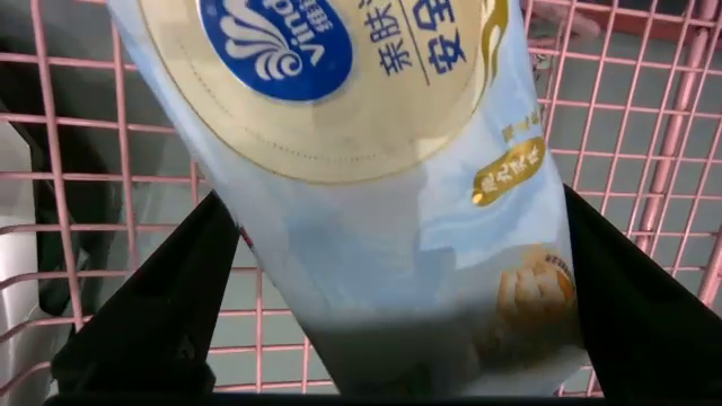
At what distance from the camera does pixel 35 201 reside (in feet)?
1.75

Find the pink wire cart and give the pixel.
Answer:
(677, 134)

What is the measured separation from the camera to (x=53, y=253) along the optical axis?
56.7cm

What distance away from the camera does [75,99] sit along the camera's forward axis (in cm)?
67.7

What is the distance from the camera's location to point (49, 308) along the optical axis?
23.01 inches

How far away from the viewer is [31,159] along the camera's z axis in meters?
0.52
